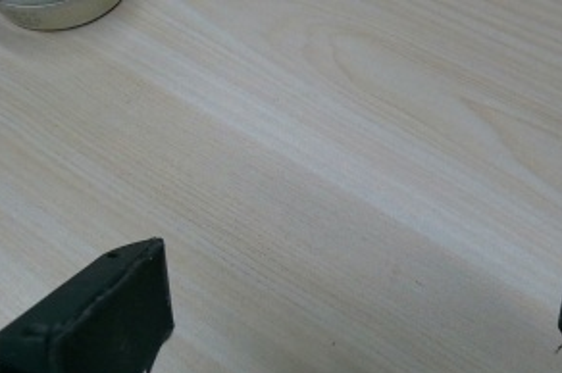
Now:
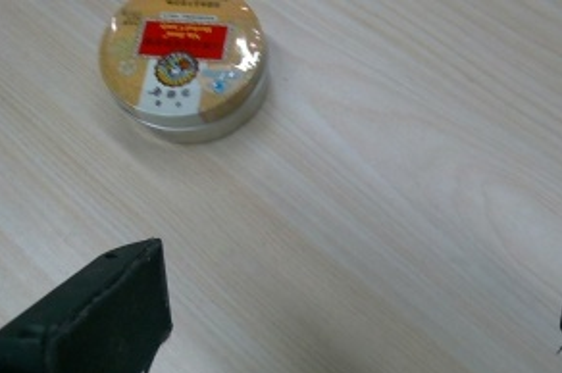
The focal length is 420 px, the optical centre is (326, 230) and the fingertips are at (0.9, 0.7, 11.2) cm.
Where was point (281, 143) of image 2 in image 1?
[146, 24]
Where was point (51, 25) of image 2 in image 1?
out of view
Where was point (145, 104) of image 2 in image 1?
out of view
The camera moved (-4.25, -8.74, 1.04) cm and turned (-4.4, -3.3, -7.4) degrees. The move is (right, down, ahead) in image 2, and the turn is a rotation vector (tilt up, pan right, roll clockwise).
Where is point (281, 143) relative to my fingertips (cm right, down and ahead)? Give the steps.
Match in image 1: (146, 24)
Lens distortion: small
With the camera's turn undone = (146, 24) rotated by (4.4, 3.3, 7.4) degrees = (197, -33)
Disparity in y = -33 − 143 = -176 px
Pixels from centre = -33 − 230 = -263 px
Depth = (focal length × move down − pixels from centre × move ahead) / disparity = (420 × (-8.74) − (-263) × 1.04) / (-176) = (-3670.8 − (-273.52)) / (-176) = -3397.28 / (-176) = 19.3 cm
Right of the camera = (x − centre x) × depth / focal length = (281 − 326) × 19.3 / 420 = -2.1 cm
Down from the camera = (y − centre y) × depth / focal length = (143 − 230) × 19.3 / 420 = -4.0 cm
Offset = (right, down, depth) − fingertips = (-2.1, -4.0, 19.3) − (0.9, 0.7, 11.2) = (-3.0, -4.7, 8.1) cm
Would closing now pinch that exact spot? no
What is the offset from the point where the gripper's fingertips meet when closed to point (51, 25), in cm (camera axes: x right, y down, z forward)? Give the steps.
Match in image 1: out of view, so can't triangulate
Depth ≈ 20.7 cm
Right of the camera ≈ -13.7 cm
Down from the camera ≈ -10.2 cm
Offset = (right, down, depth) − fingertips = (-13.7, -10.2, 20.7) − (0.9, 0.7, 11.2) = (-14.6, -10.9, 9.5) cm
Would closing now pinch that exact spot? no
